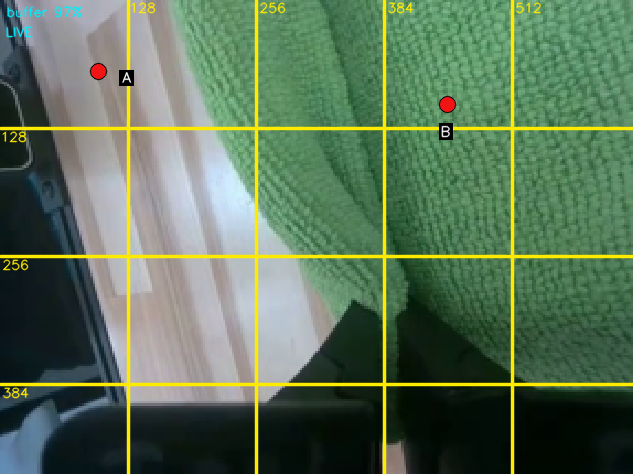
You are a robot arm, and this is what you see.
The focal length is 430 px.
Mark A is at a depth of 17.0 cm.
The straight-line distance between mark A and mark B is 14.1 cm.
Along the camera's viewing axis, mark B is 9.5 cm out.
